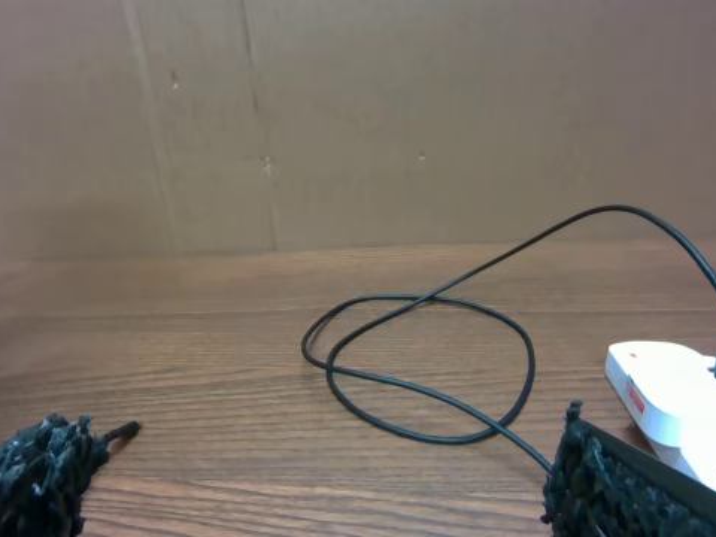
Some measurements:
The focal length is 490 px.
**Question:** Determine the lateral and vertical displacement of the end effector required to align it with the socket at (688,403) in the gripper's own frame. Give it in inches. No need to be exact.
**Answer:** 8 inches to the right; 4 inches down

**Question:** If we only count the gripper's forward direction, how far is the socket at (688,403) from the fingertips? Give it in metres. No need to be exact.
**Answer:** About 0.15 metres

